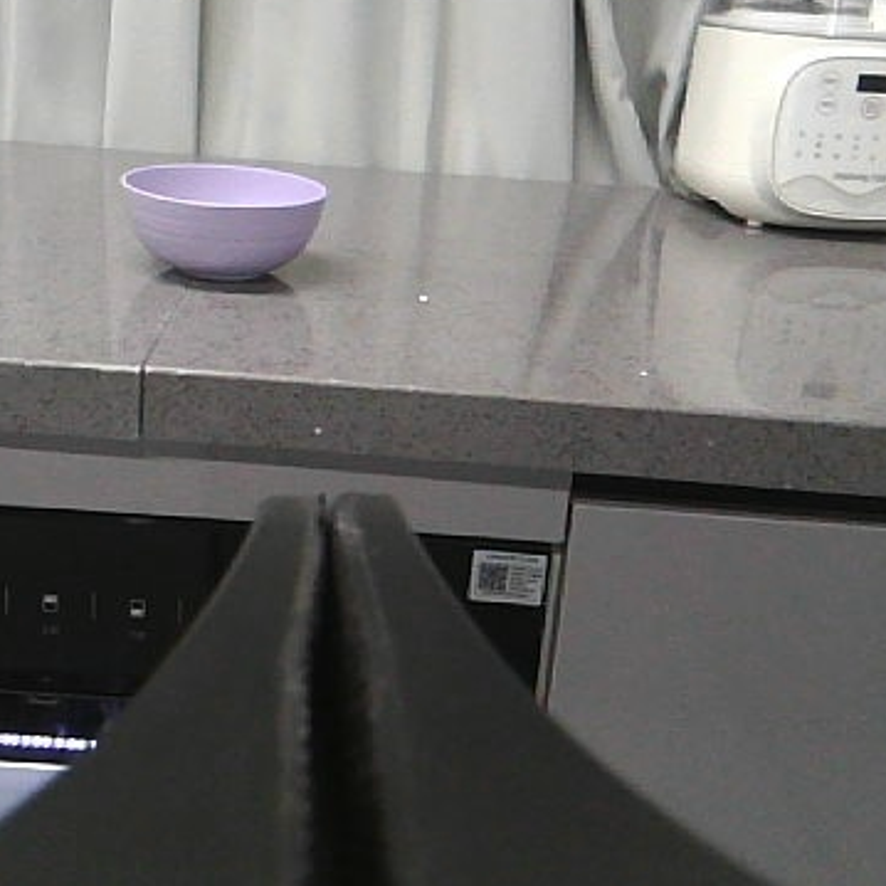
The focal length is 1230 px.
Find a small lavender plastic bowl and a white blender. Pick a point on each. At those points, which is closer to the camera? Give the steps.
Small lavender plastic bowl: pixel (220, 220), depth ≈ 74.2 cm
White blender: pixel (818, 122), depth ≈ 100.8 cm
Compare the depths: 74.2 < 100.8
Closer: small lavender plastic bowl
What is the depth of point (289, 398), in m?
0.628
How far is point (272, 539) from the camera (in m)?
0.106
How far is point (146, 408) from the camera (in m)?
0.630
